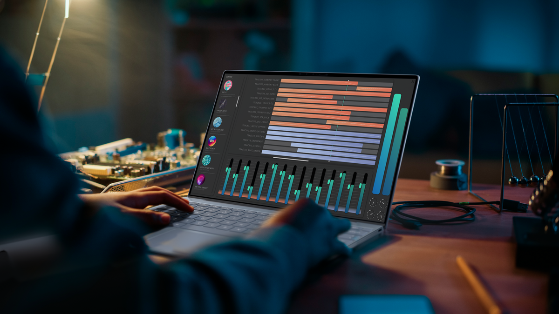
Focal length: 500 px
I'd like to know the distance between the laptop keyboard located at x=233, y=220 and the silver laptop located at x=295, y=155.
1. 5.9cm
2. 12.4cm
2

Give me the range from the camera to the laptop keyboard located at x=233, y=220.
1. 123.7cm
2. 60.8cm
2

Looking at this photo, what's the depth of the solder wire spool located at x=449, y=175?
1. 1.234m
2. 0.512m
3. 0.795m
3

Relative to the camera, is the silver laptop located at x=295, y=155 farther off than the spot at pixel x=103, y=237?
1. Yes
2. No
1

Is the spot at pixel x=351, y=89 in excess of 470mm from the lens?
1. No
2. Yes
2

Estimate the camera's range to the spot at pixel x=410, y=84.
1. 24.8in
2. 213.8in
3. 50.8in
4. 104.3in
1

